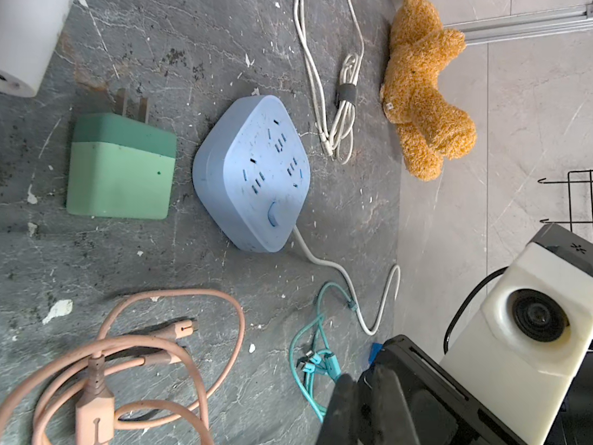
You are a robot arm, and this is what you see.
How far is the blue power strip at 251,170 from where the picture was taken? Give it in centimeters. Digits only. 26.5
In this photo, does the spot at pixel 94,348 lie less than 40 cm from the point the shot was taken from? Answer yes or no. yes
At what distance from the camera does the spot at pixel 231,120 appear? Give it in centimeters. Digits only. 26.7
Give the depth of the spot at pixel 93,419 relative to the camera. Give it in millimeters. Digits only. 199
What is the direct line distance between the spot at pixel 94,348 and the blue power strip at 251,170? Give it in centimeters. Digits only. 12.9
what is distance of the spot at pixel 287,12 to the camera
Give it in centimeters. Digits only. 35.0
